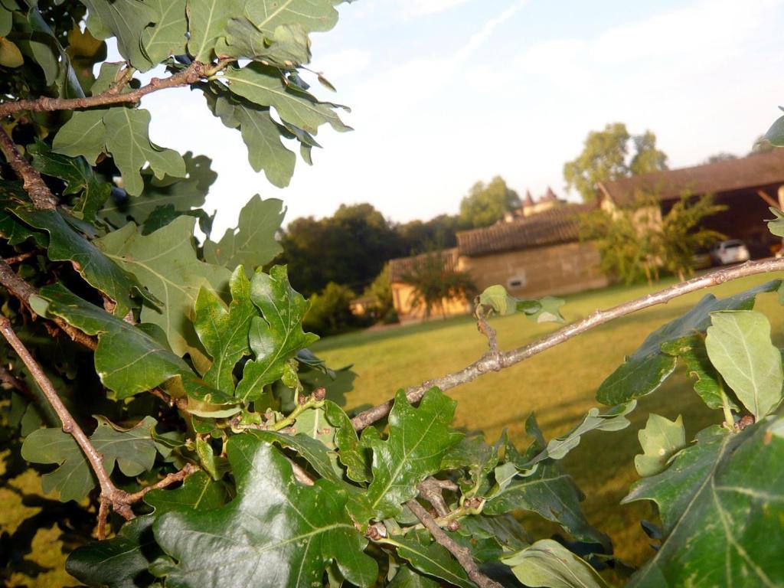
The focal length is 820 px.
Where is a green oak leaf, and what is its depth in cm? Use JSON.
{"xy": [134, 354], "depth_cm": 38.0}
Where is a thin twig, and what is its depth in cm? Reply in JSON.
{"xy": [164, 482], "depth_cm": 38.3}
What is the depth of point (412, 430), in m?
0.381
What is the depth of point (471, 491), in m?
0.383
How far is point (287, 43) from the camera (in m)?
0.383
